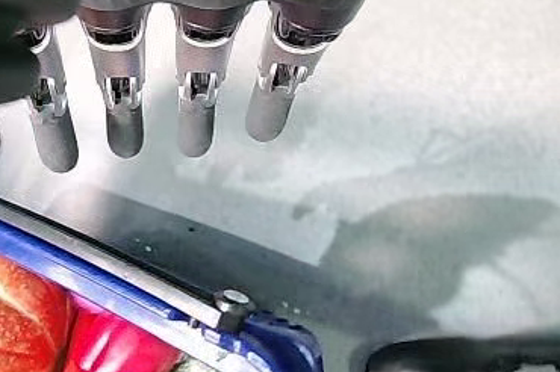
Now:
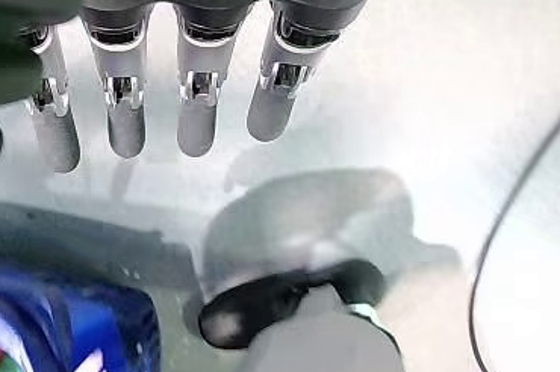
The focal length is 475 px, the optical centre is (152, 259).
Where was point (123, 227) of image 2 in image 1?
[293, 259]
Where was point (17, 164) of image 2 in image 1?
[191, 180]
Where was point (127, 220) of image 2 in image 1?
[299, 251]
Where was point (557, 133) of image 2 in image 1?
out of view
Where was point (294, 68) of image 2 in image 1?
on the gripper
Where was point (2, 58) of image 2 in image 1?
on the gripper
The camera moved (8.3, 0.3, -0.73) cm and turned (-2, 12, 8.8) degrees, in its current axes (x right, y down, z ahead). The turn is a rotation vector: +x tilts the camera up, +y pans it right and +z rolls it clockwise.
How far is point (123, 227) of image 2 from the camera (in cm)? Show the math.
Match in image 1: (293, 259)
Lens distortion: small
Corrected for the turn = (293, 259) rotated by (2, -12, -8.8) degrees = (187, 229)
Disparity in x = 187 - 123 = 64 px
Pixels from centre = 187 - 152 = 35 px
Depth = (focal length * move right - pixels from centre * move ahead) / disparity = (475 * 8.3 - 35 * (-0.73)) / 64 = (3942.5 - (-25.55)) / 64 = 3968.05 / 64 = 62.0 cm
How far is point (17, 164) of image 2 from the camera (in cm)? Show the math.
Match in image 1: (191, 180)
Lens distortion: small
Corrected for the turn = (191, 180) rotated by (2, -12, -8.8) degrees = (77, 165)
Disparity in x = 77 - 17 = 60 px
Pixels from centre = 77 - 152 = -75 px
Depth = (focal length * move right - pixels from centre * move ahead) / disparity = (475 * 8.3 - (-75) * (-0.73)) / 60 = (3942.5 - 54.75) / 60 = 3887.75 / 60 = 64.8 cm
